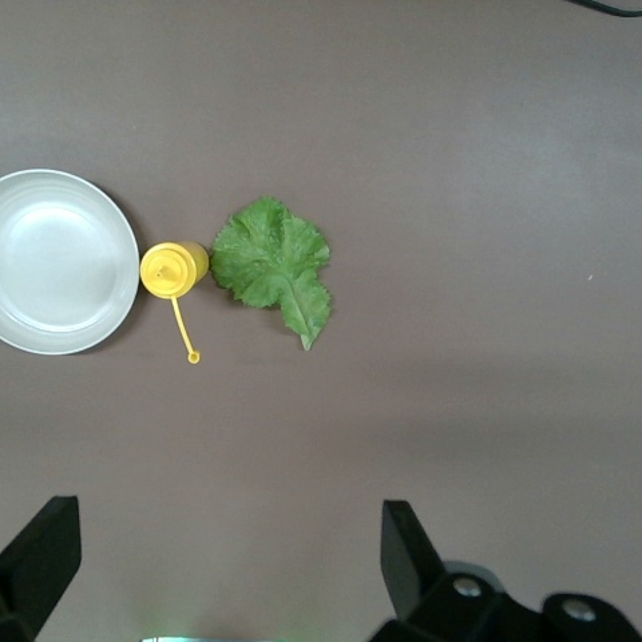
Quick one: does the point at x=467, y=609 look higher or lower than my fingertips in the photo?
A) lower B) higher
A
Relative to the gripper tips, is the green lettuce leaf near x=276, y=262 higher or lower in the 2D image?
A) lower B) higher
B
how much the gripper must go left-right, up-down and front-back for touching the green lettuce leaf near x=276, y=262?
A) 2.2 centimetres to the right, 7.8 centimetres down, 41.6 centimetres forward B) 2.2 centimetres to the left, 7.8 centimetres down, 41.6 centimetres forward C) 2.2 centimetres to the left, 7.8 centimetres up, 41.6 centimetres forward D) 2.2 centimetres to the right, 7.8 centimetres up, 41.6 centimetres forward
D
